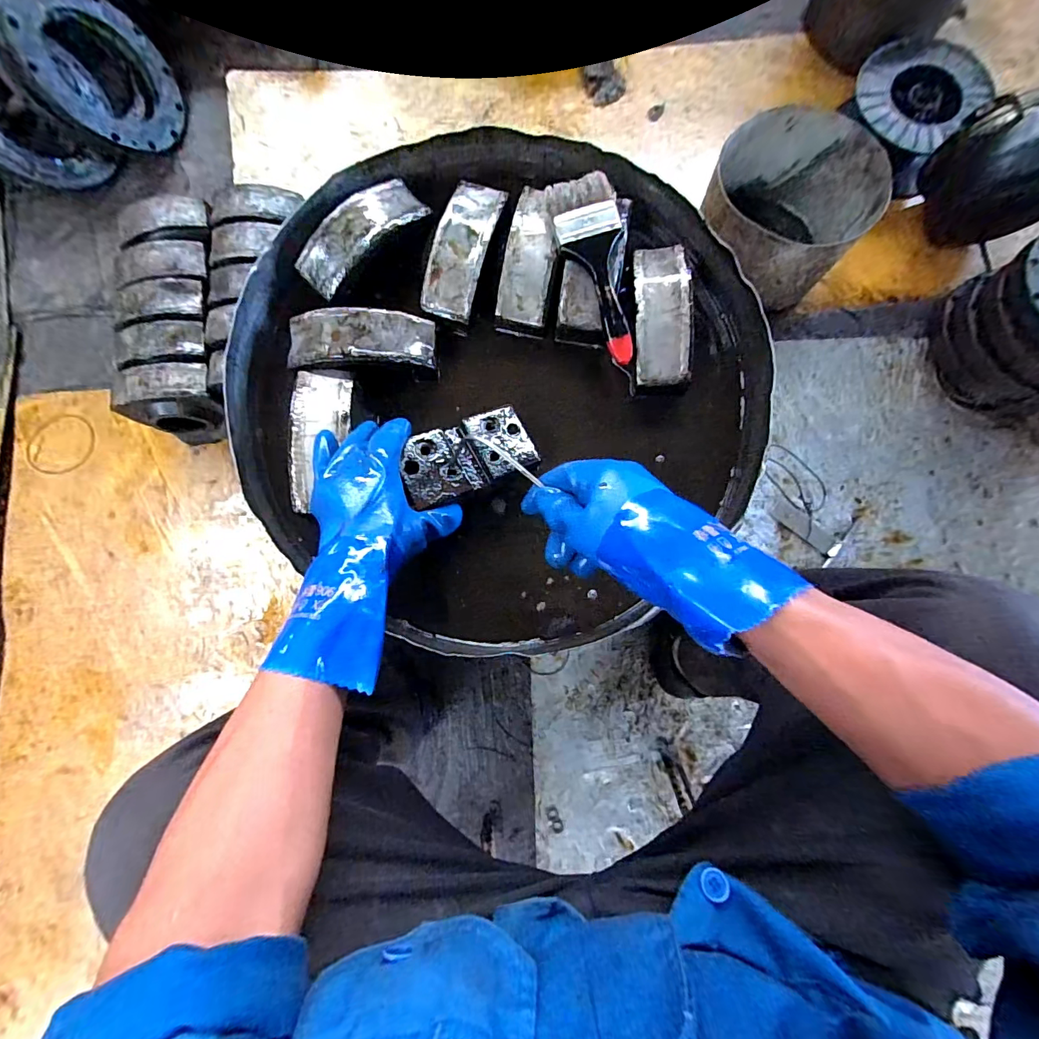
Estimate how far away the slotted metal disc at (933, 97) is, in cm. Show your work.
Opposite edges: (875, 135), (971, 50)
Real size across the view ≈ 25.1 cm
Size in pixels = √((971 − 875)² + (135 − 50)²) = 128 px
Focal length ≈ 440 px
Depth = focal length × real size ÷ size in pixels = 440 × 25.1 ÷ 128 = 86.3 cm
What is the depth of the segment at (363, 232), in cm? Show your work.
Opposite edges: (304, 280), (409, 189)
Real size across the view ≈ 15.5 cm
Size in pixels = √((409 − 304)² + (280 − 189)²) = 139 px
Depth = focal length × real size ÷ size in pixels = 440 × 15.5 ÷ 139 = 49.1 cm
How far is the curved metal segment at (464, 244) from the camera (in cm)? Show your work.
Opposite edges: (481, 186), (440, 318)
Real size across the view ≈ 16.2 cm
Size in pixels = √((481 − 440)² + (318 − 186)²) = 138 px
Depth = focal length × real size ÷ size in pixels = 440 × 16.2 ÷ 138 = 51.7 cm
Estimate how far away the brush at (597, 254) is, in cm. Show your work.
Opposite edges: (610, 189), (617, 366)
Real size across the view ≈ 18.8 cm
Size in pixels = √((617 − 610)² + (366 − 189)²) = 177 px
Depth = focal length × real size ÷ size in pixels = 440 × 18.8 ÷ 177 = 46.7 cm
